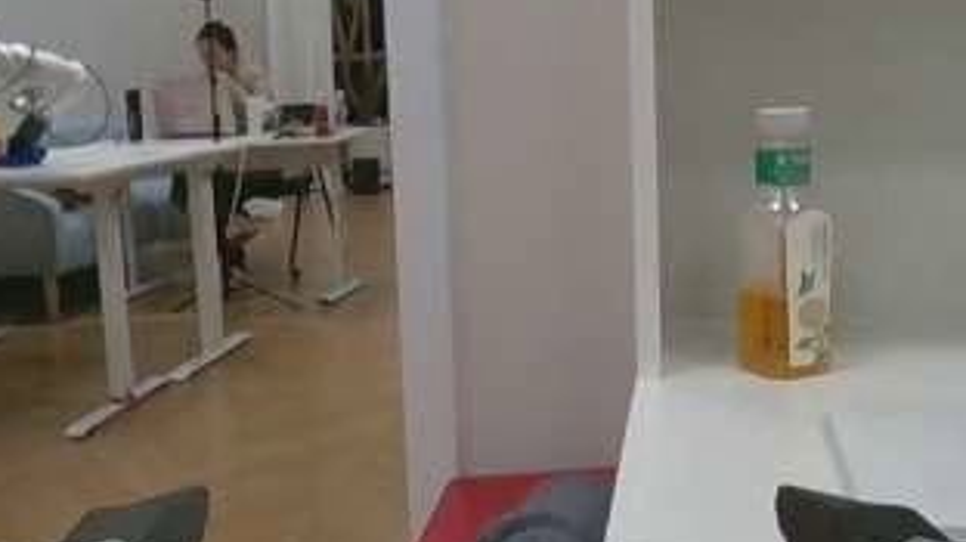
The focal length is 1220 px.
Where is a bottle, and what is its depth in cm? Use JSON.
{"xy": [787, 236], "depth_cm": 89.5}
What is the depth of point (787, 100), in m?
1.094
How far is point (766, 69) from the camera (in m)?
1.103
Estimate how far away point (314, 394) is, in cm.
375.1
